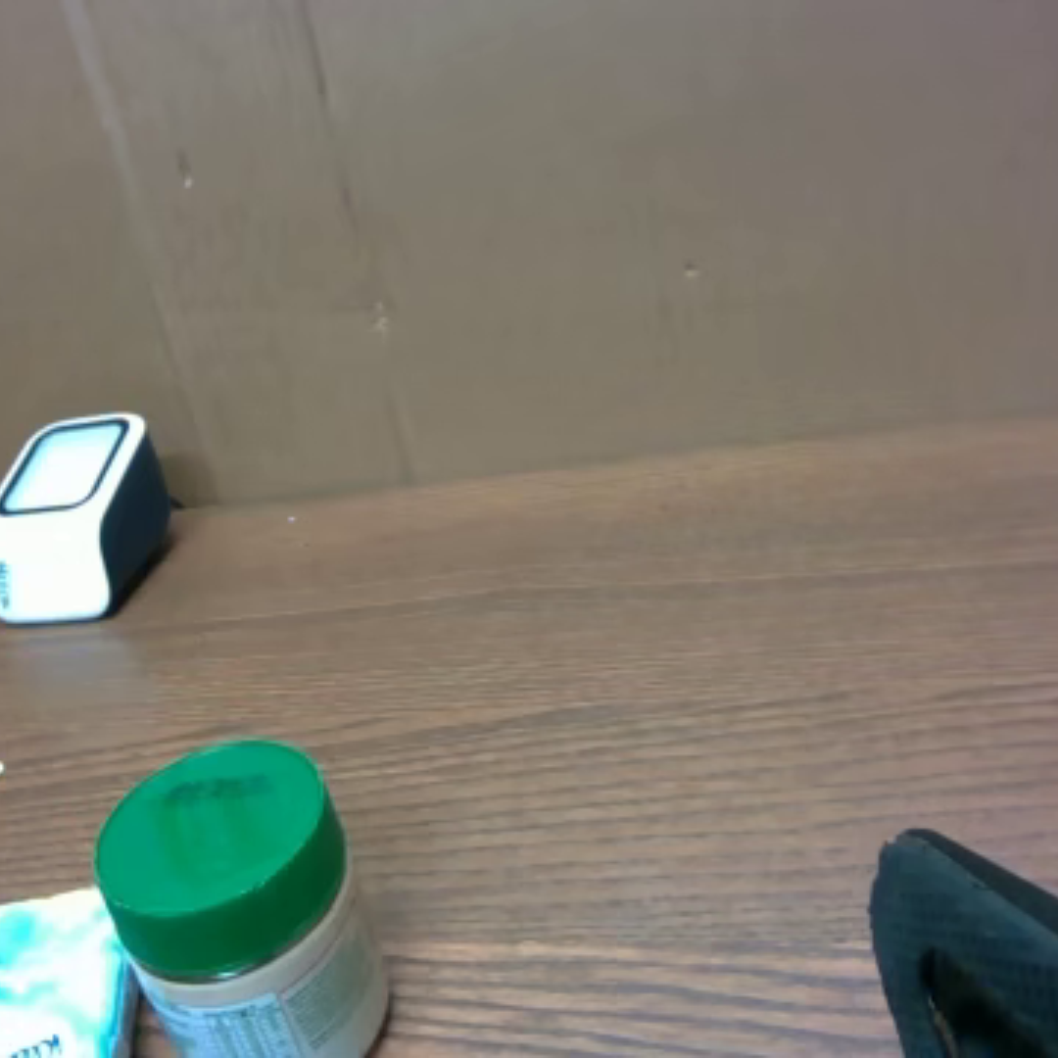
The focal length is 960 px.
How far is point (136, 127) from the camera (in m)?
0.586
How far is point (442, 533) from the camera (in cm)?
58.1
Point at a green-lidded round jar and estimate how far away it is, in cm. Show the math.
Location: (224, 856)
Edge pixels: (126, 948), (351, 881)
Size in pixels = √((351 − 126)² + (948 − 881)²) = 235 px
Real size ≈ 6.1 cm
Distance from the camera = focal length × real size / size in pixels = 960 × 6.1 / 235 = 24.9 cm
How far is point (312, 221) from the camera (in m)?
0.591
